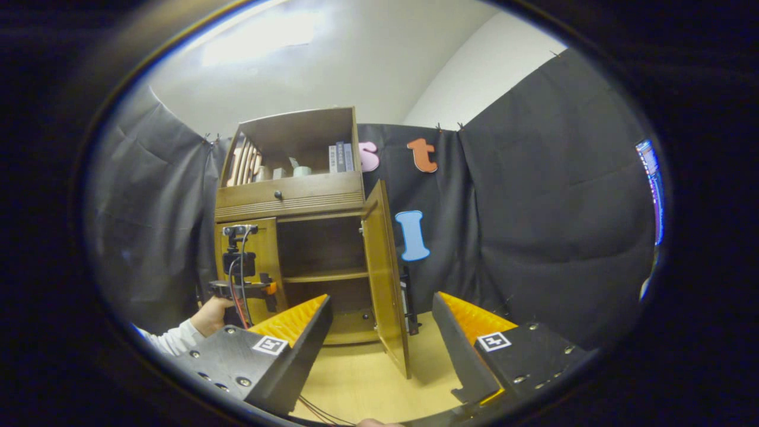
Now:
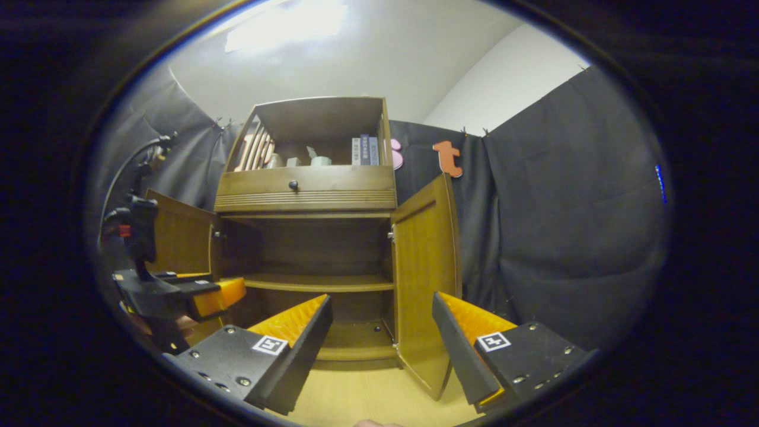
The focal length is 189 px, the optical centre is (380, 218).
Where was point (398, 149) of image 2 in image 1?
[374, 151]
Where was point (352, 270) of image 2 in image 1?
[339, 264]
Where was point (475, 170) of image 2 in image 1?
[450, 164]
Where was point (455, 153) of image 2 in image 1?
[430, 149]
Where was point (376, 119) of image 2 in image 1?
[348, 127]
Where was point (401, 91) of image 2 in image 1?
[379, 93]
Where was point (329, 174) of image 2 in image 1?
[307, 183]
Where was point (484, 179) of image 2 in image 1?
[459, 171]
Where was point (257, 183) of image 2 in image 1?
[248, 195]
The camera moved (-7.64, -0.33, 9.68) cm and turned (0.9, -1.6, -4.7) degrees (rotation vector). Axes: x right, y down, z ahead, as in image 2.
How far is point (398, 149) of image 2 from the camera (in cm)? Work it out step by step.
Same point in image 1: (374, 151)
Lens distortion: too large to triangulate
Depth by eye ≈ 108.0 cm
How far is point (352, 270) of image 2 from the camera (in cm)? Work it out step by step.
Same point in image 1: (339, 264)
Lens distortion: too large to triangulate
Depth by eye ≈ 79.5 cm
